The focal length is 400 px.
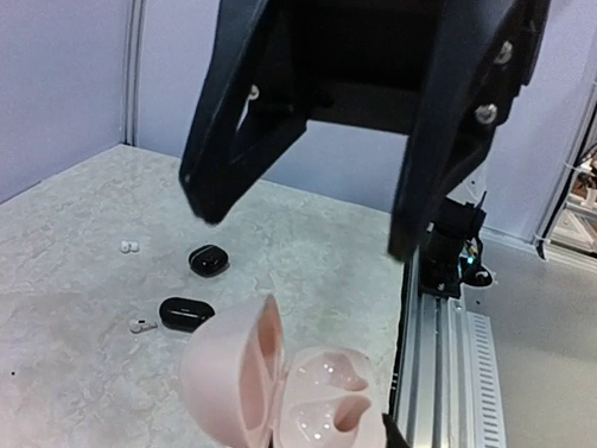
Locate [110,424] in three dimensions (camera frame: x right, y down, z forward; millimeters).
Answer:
(-179, 187, 322)

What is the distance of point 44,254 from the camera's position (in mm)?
514

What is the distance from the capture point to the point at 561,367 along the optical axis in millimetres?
468

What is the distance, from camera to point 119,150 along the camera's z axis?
0.887 metres

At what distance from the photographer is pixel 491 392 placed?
16.57 inches

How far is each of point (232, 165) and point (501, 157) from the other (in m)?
0.798

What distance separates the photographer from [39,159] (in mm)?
701

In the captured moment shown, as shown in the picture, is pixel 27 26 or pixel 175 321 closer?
pixel 175 321

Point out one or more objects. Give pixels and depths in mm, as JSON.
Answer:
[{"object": "metal rail", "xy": [437, 361], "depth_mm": 467}, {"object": "table", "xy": [68, 302], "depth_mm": 445}, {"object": "open pink charging case", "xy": [326, 421], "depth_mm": 69}]

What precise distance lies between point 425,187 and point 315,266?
0.540 meters

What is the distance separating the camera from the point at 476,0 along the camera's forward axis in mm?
79

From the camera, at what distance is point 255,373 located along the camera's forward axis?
2.91 inches

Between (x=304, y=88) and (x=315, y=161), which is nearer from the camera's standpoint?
(x=304, y=88)

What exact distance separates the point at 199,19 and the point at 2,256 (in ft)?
2.079

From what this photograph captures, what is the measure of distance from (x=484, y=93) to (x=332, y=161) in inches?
29.77

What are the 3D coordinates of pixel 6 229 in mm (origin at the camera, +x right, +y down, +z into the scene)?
(-477, 9, 542)

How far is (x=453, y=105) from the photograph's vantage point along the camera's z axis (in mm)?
74

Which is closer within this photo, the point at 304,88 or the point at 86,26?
the point at 304,88
